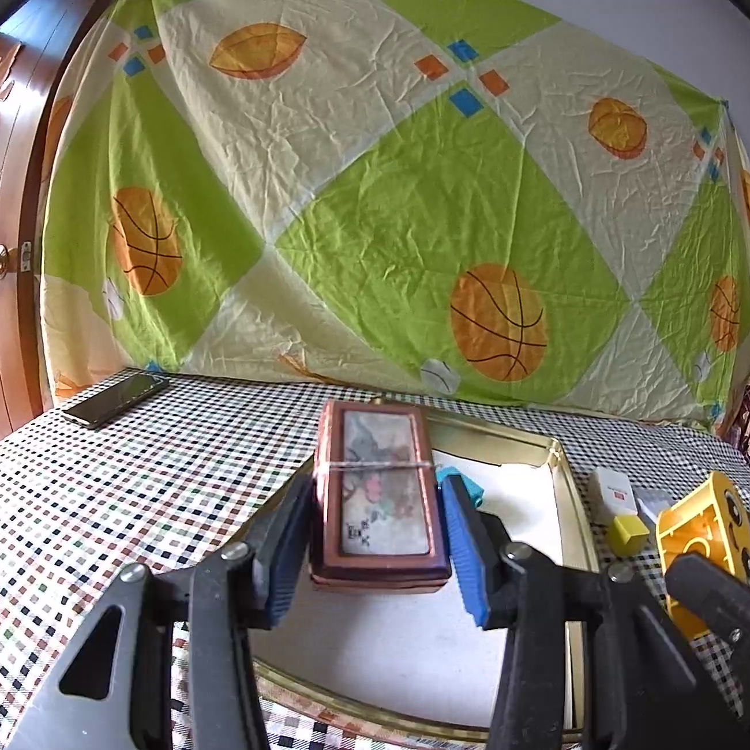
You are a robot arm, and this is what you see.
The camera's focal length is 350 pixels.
Checking the brown box against the basketball-print sheet at pixel (x=481, y=201), the one with less depth is the brown box.
The brown box measures 4 centimetres across.
Straight-line distance, the brown box at pixel (x=375, y=535) to the phone at pixel (x=119, y=397): 43 centimetres.
